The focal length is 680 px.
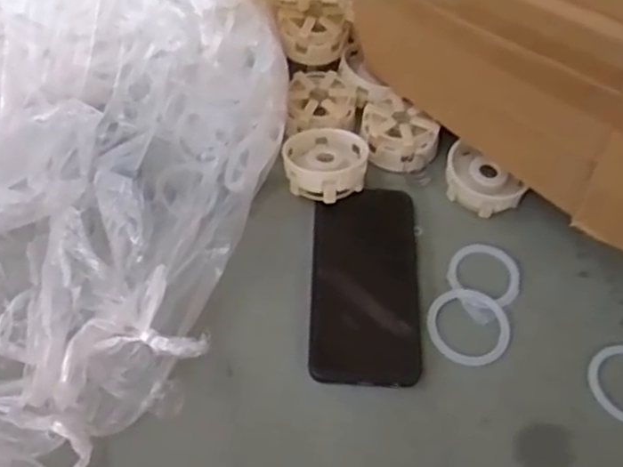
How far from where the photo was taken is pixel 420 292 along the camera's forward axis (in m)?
0.51

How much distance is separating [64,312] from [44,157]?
0.376 feet

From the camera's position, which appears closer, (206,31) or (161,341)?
(161,341)

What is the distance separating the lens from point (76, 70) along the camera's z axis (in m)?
0.53

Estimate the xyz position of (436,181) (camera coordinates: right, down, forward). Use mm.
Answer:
(104, -43, 567)

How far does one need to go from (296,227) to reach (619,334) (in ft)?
0.82

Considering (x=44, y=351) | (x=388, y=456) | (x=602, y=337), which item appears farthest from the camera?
(x=602, y=337)

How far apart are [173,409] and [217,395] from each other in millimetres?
31

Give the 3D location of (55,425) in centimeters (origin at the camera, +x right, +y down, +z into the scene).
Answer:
(-15.8, 11.9, 41.4)

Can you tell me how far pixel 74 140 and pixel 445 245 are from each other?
0.940 feet

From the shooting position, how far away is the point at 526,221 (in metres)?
0.55

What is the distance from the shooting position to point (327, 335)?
0.48m

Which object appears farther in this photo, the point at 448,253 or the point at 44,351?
the point at 448,253

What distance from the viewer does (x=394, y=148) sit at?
56.2 centimetres

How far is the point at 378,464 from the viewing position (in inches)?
17.10

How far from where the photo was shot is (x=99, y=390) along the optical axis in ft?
1.45

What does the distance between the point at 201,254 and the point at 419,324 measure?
6.39 inches

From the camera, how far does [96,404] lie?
0.44m

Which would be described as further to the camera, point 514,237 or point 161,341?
point 514,237

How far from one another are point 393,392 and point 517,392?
8.5 centimetres

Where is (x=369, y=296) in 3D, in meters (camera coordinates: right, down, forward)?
(0.042, 0.046, 0.495)

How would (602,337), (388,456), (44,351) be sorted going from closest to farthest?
(44,351) → (388,456) → (602,337)

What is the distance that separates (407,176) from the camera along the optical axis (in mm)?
570
